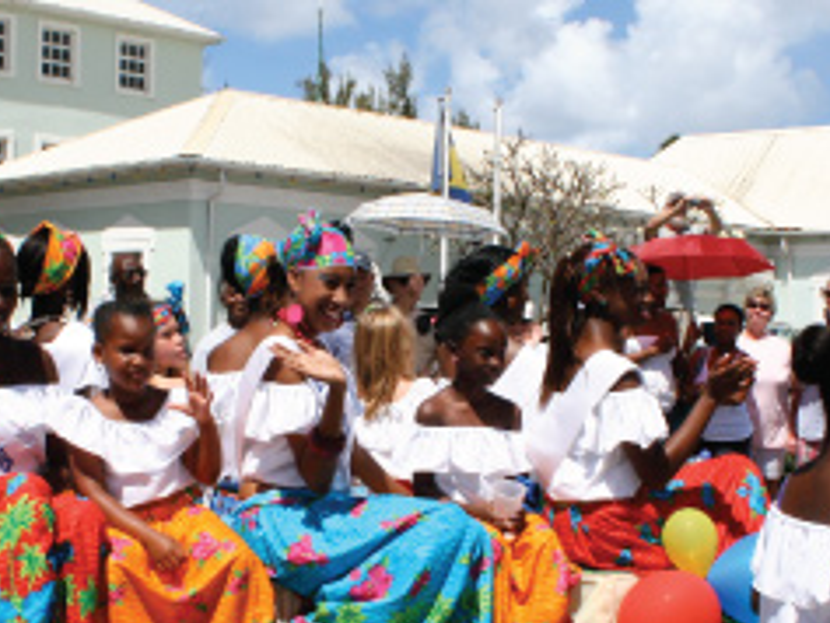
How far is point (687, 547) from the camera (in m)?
4.871
